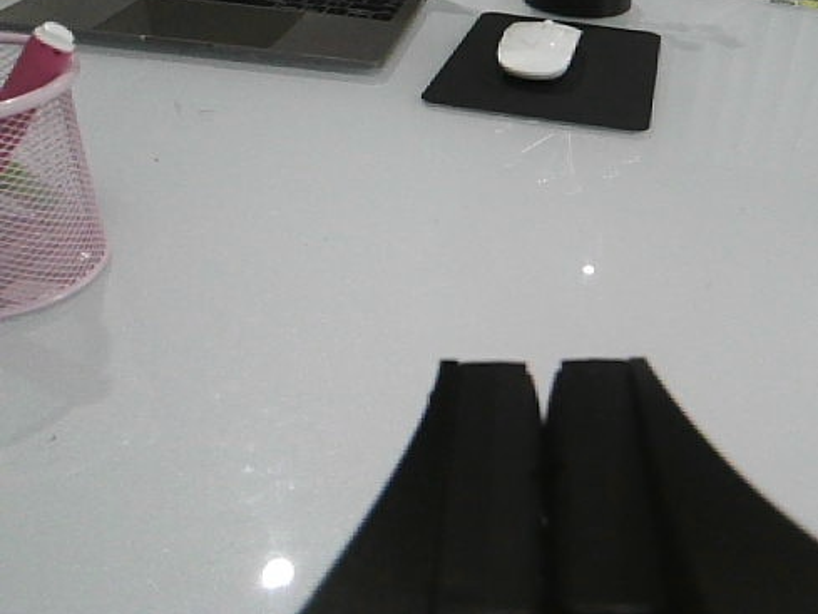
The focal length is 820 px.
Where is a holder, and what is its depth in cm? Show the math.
Location: (49, 206)
Edge pixels: (54, 81), (54, 301)
Size in pixels = 301 − 81 = 220 px
Actual size ≈ 10.1 cm
Depth = focal length × actual size / size in pixels = 820 × 10.1 / 220 = 37.6 cm
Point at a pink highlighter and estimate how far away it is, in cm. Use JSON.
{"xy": [39, 62], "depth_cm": 33.7}
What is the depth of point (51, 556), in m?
0.268
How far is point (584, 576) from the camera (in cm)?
7.8
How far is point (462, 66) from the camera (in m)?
0.638
